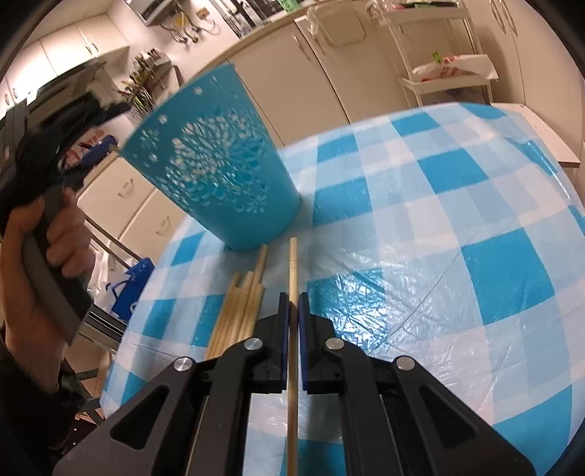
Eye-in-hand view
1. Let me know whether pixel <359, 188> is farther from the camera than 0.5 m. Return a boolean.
False
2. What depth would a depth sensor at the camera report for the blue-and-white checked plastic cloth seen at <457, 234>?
Somewhere near 0.126 m.
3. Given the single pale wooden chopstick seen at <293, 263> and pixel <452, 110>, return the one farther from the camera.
That's pixel <452, 110>.
